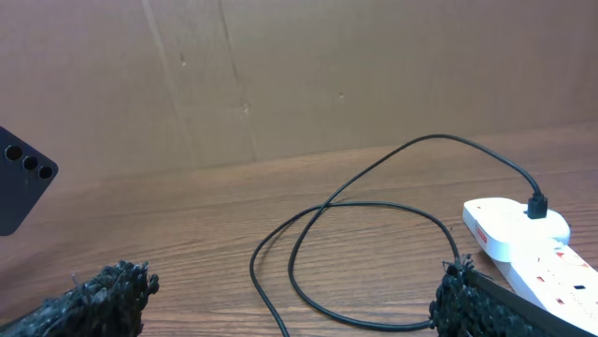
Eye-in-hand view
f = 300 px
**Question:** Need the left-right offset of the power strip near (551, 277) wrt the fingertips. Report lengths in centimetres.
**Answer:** Right by 21.7cm

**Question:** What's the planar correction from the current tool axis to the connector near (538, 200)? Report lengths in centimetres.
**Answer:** Right by 21.5cm; down by 6.7cm

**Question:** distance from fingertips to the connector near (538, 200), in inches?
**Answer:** 10.9in

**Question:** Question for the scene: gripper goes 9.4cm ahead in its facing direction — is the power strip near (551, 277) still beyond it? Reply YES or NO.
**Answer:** YES

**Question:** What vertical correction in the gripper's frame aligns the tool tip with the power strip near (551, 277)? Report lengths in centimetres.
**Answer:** Down by 12.1cm

